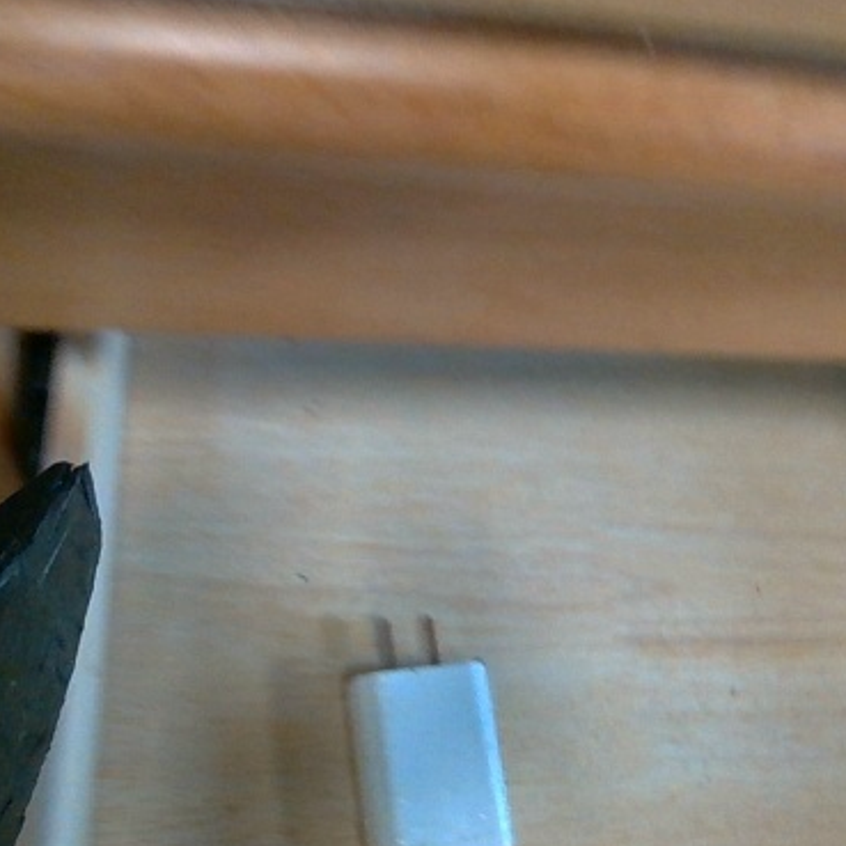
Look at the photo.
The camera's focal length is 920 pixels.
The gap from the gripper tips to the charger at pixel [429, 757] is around 18 cm.
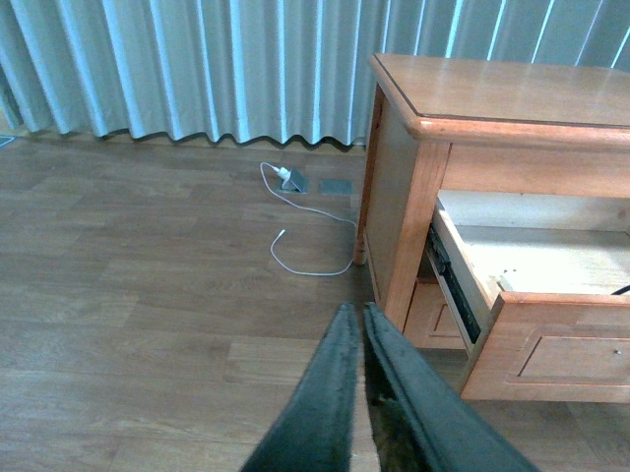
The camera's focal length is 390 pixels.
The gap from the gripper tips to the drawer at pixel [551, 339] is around 33 cm.
